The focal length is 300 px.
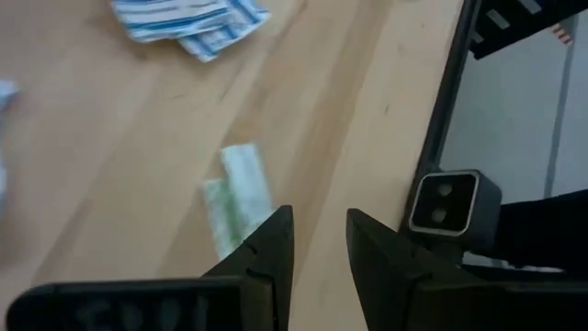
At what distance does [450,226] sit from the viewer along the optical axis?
0.183 metres

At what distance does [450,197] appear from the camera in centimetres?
19.2

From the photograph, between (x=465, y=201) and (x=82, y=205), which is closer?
(x=82, y=205)

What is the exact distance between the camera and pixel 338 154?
0.206m

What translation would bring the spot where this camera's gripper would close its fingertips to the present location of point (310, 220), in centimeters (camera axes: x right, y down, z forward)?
(-0.1, 1.4, 8.2)

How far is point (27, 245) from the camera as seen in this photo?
133mm

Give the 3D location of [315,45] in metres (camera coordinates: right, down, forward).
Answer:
(0.013, -0.086, 0.209)

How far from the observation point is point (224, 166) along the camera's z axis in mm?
173

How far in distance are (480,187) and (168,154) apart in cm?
18.5

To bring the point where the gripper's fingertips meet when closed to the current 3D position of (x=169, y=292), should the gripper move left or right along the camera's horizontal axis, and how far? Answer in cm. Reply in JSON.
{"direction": "left", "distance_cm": 2.5}

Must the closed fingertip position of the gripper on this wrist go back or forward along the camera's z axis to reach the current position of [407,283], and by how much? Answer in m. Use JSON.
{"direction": "back", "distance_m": 0.048}

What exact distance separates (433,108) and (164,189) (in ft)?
0.705

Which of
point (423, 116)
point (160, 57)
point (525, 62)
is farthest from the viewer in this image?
point (525, 62)

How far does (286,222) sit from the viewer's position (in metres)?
0.091

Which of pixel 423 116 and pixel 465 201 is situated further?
pixel 423 116

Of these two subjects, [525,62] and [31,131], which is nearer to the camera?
[31,131]

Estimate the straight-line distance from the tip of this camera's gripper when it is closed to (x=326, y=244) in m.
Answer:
0.090

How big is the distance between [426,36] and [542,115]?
7.119 feet

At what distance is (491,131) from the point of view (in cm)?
162.7

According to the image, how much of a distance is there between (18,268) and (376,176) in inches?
8.03

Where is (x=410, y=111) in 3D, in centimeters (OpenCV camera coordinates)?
(9.1, -4.5, 23.8)

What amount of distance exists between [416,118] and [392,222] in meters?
0.087

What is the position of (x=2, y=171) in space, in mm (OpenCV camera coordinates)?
(-131, 1, 132)

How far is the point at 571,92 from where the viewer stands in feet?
6.670

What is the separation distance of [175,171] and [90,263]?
59 mm

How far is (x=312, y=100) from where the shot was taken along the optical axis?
203 mm

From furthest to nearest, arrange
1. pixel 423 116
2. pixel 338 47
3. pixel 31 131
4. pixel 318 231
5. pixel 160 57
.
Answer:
pixel 423 116
pixel 338 47
pixel 318 231
pixel 160 57
pixel 31 131
